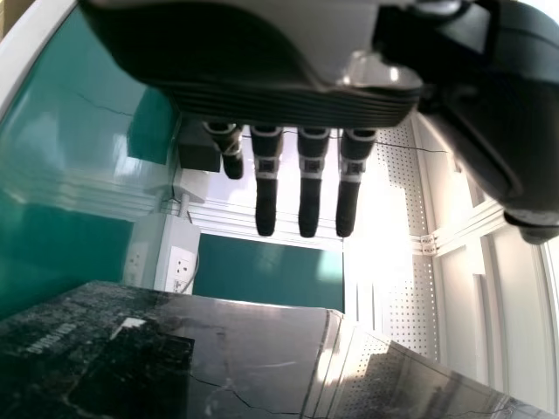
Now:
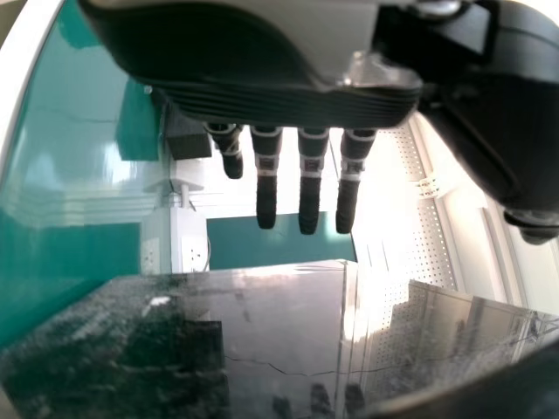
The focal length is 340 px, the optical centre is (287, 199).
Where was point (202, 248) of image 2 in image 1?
[190, 262]
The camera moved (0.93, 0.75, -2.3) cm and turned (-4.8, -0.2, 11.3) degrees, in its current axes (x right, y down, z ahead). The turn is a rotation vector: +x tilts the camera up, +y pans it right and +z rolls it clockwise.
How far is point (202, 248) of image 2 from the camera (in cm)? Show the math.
In image 1: (190, 262)
Lens distortion: small
With the camera's turn undone = (190, 262) rotated by (4.8, 0.2, -11.3) degrees = (204, 250)
Shift in x = 204 - 202 = 2 px, too small to triangulate
Depth by eye ~ 88.6 cm
